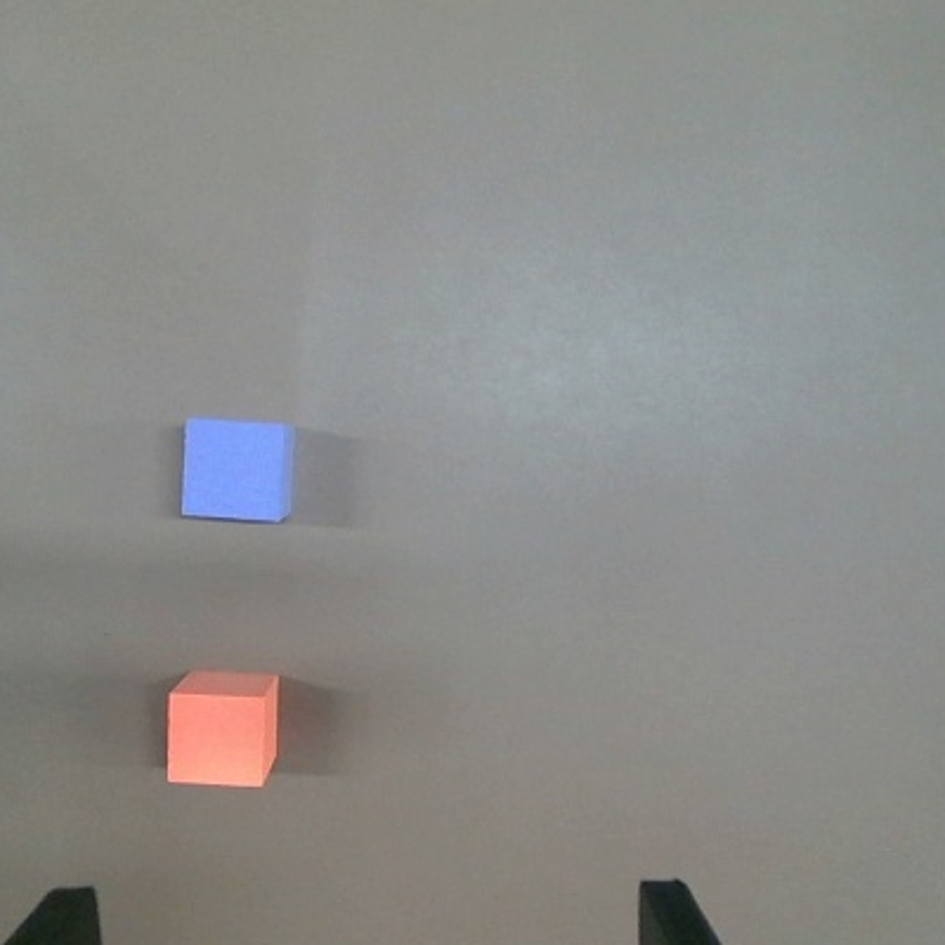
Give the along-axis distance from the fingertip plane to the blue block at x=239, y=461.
410 mm
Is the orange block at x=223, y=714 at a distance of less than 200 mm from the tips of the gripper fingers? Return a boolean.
false
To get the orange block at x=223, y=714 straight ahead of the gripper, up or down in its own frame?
down
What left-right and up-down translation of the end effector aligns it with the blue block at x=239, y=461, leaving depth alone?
103 mm to the left, 77 mm up
